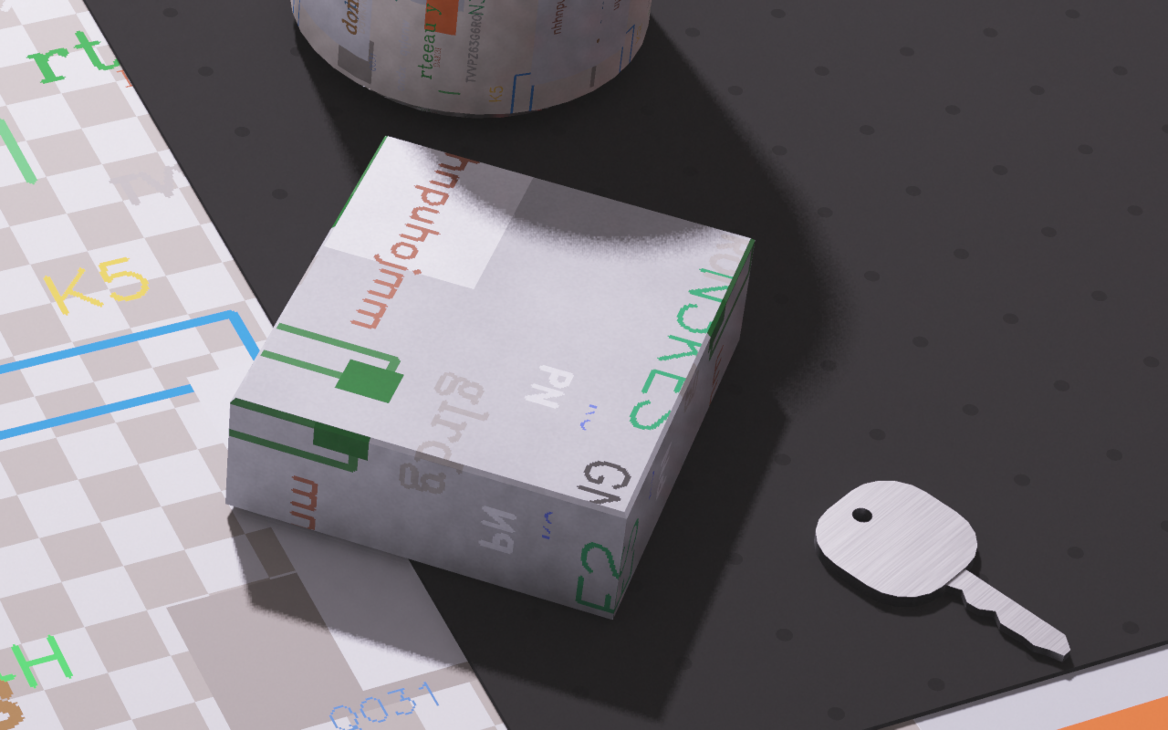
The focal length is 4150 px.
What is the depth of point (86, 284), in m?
0.828
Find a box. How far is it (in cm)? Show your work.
Pixel: (490, 375)
Opposite edges: (284, 310), (697, 433)
Span in pixels = √((697 - 284)² + (433 - 310)²) = 431 px
Real span ≈ 8.3 cm
Depth = focal length × real span / span in pixels = 4150 × 8.3 / 431 = 79.9 cm
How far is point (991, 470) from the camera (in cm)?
81.0
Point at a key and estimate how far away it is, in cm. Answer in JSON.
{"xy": [919, 558], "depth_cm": 78.6}
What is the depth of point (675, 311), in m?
0.794
